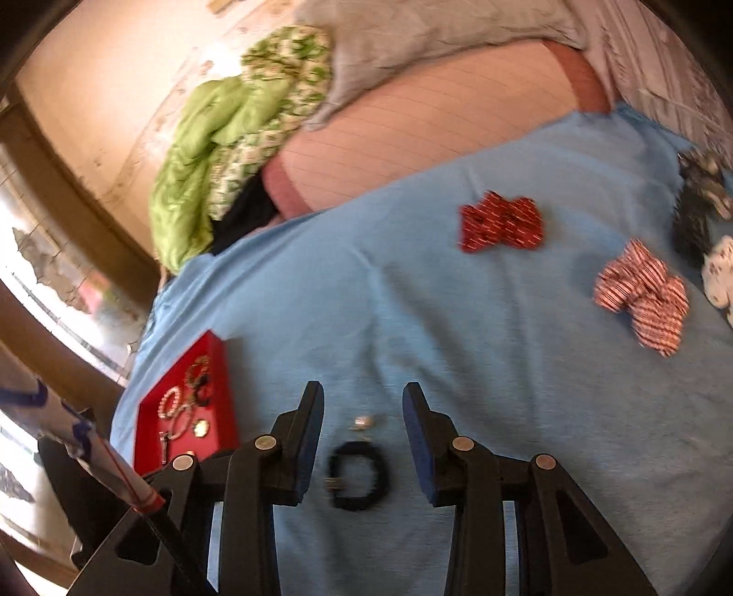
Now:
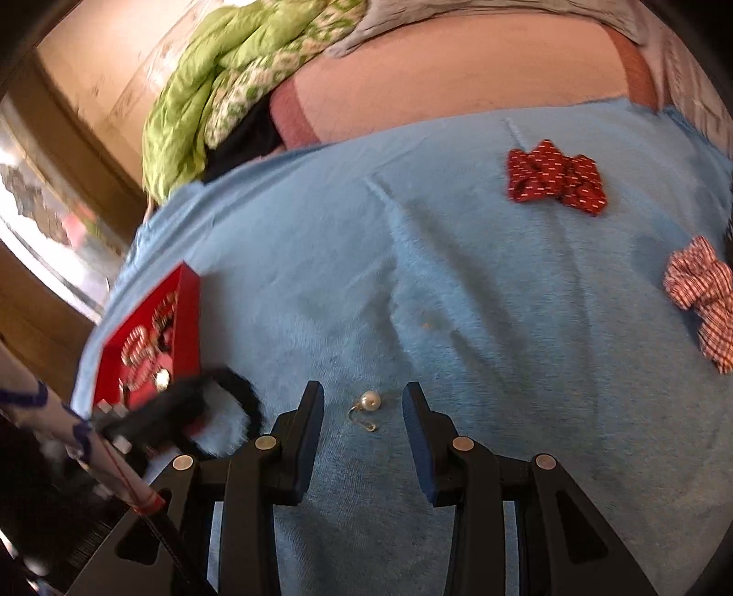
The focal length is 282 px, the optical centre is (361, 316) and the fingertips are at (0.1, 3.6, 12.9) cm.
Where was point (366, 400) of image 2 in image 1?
[362, 421]
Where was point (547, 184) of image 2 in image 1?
[488, 234]
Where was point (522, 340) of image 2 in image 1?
[472, 365]
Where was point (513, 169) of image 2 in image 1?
[464, 223]
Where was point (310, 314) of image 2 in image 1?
[318, 366]
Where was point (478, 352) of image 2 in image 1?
[439, 379]
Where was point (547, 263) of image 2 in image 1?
[493, 300]
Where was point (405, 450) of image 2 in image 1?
[401, 458]
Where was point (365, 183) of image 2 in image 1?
[351, 251]
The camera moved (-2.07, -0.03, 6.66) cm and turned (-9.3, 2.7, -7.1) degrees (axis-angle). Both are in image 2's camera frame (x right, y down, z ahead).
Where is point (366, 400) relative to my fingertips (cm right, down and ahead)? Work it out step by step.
In image 1: (362, 421)
Lens distortion: too large to triangulate
Depth by eye ≈ 15.5 cm
Right of the camera ≈ 0.3 cm
Down from the camera ≈ 4.8 cm
From the fingertips = (right, down, depth) - fingertips = (0.3, 4.8, 15.5) - (0.1, 3.6, 12.9) = (0.2, 1.2, 2.6) cm
Would closing now pinch that exact spot? no
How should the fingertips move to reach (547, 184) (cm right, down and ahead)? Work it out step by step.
In image 1: (488, 234)
Lens distortion: too large to triangulate
Depth by eye ≈ 16.0 cm
Right of the camera ≈ 13.9 cm
Down from the camera ≈ -9.9 cm
From the fingertips = (right, down, depth) - fingertips = (13.9, -9.9, 16.0) - (0.1, 3.6, 12.9) = (13.8, -13.5, 3.1) cm
Would closing now pinch that exact spot? no
